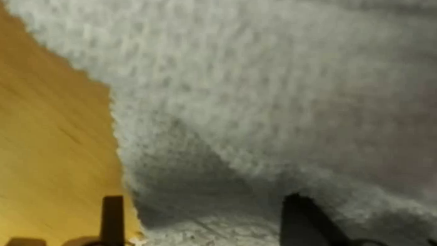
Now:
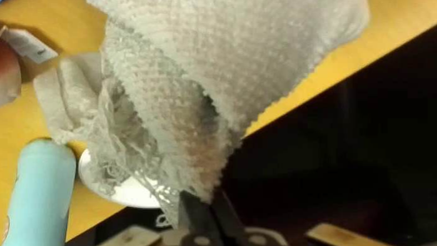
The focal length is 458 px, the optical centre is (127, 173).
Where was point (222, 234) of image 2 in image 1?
on the gripper
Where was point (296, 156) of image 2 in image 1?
out of view
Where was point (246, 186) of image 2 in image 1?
out of view
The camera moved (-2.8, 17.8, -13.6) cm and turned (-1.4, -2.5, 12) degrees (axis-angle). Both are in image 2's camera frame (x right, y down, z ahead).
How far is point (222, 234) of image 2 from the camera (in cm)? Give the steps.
Same point in image 1: it moves with the camera, so can't triangulate
Estimated depth ≈ 13.7 cm
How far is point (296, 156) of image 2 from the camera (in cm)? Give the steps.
Same point in image 1: out of view, so can't triangulate
Estimated depth ≈ 125.1 cm
